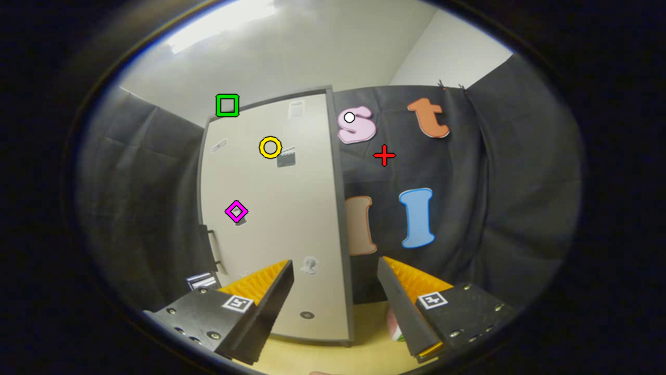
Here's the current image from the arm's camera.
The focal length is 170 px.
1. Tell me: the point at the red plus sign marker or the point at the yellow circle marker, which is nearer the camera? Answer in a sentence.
The nearer one is the point at the yellow circle marker.
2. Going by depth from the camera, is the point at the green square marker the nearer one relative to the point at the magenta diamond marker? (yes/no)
no
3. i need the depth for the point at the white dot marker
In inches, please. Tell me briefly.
Somewhere near 30 inches.
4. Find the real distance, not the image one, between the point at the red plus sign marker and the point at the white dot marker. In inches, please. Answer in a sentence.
It comes to 11 inches.
